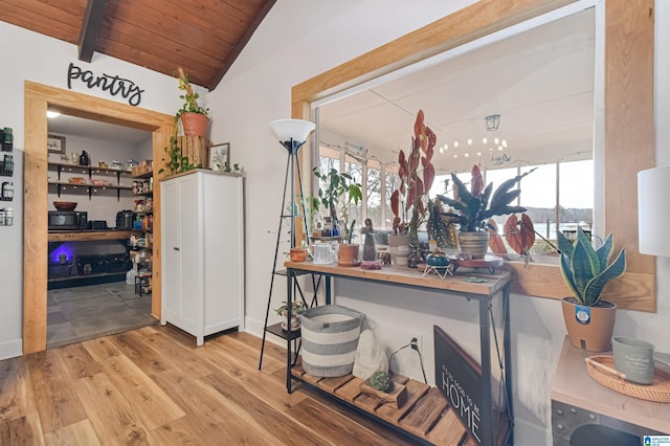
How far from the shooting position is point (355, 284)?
2256 millimetres

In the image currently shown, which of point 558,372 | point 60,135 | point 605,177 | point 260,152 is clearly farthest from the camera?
point 60,135

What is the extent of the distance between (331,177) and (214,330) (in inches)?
73.1

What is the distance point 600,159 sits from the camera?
1381mm

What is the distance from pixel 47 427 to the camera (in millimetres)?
1676

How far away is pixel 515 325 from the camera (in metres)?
1.56

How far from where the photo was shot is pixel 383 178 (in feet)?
7.20

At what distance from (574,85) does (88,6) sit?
3448 mm

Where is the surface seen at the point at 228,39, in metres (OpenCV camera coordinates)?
(-1.06, -1.83, 3.12)

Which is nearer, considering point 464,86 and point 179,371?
point 464,86

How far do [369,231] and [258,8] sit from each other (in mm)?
2417

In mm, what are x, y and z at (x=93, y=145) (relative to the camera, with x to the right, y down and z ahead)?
(-4461, -1442, 5793)

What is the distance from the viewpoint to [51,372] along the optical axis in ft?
7.54

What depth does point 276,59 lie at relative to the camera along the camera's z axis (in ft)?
9.27

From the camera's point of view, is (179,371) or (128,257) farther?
(128,257)

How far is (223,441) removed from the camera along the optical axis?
1583 mm

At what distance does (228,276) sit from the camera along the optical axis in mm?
3025

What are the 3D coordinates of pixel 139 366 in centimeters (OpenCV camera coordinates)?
(-148, 109, 237)

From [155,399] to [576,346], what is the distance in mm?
2262

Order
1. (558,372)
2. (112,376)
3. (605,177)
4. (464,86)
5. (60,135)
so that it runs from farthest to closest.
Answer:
(60,135), (112,376), (464,86), (605,177), (558,372)

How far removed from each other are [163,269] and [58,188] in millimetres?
3663

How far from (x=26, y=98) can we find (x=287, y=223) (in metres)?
2.43

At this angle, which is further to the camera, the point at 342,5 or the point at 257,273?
the point at 257,273
